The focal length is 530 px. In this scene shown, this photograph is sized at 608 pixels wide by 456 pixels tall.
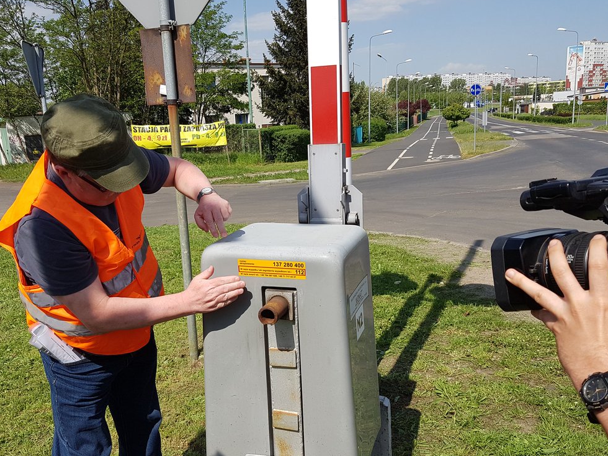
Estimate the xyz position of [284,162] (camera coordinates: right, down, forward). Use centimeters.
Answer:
(-86, -285, 2293)

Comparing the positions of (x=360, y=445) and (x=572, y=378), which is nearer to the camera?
(x=572, y=378)

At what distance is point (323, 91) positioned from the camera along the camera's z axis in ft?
8.34

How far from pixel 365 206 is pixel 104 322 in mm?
9199

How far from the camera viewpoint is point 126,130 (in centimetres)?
170

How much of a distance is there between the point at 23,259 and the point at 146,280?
0.47m

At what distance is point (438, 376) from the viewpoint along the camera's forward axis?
3473 millimetres

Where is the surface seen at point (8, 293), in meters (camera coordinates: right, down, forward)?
(-3.28, 0.73, 5.70)

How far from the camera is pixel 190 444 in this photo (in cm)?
293

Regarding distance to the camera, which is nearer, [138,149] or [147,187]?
[138,149]

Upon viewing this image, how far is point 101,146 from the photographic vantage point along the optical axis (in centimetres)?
160

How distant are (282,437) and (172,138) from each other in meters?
2.20

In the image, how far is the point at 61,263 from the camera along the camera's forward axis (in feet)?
5.26

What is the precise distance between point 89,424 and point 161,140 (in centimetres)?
1844

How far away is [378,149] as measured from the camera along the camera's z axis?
3022 centimetres

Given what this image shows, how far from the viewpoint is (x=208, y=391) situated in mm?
1839

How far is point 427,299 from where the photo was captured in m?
4.79

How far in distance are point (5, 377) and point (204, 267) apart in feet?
9.56

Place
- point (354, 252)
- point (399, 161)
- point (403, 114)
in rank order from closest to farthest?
point (354, 252), point (399, 161), point (403, 114)

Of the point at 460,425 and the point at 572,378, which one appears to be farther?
the point at 460,425

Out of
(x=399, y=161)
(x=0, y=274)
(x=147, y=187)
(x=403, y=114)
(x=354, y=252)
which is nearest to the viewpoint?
(x=354, y=252)

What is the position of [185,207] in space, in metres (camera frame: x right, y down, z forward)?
(-0.80, -0.14, 3.53)

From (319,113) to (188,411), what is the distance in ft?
6.52
